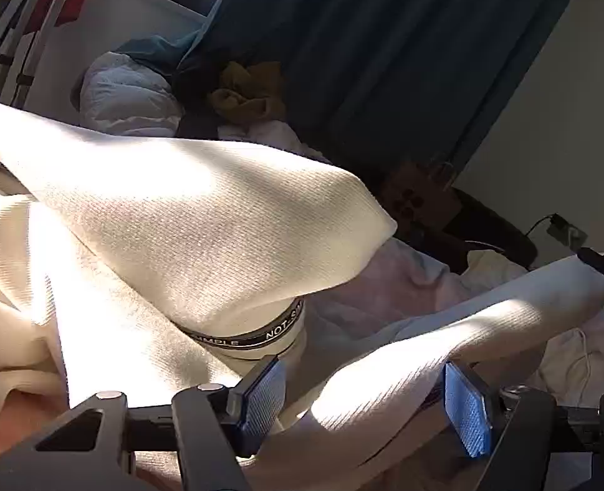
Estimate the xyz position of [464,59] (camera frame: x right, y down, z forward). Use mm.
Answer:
(671, -805, 1799)

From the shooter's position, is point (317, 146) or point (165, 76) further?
point (317, 146)

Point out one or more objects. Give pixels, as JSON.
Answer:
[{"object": "black lettered band", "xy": [248, 331]}]

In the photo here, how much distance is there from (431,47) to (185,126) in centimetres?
114.0

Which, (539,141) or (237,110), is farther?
(539,141)

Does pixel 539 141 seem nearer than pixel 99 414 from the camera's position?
No

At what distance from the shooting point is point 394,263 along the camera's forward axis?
2.264ft

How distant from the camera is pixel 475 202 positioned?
1.884 meters

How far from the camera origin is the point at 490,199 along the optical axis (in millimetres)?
1936

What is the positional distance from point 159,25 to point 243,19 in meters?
0.282

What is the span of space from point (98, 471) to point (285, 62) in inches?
63.19

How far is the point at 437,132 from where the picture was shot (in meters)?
1.957

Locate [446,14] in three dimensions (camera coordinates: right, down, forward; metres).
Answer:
(0.553, -0.937, 1.647)

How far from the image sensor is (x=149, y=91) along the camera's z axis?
1.081 meters

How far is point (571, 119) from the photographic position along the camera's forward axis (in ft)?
5.488

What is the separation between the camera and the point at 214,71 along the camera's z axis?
1219mm

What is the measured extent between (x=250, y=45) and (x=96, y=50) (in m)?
0.503

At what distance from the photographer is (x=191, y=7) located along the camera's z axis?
141.8 cm
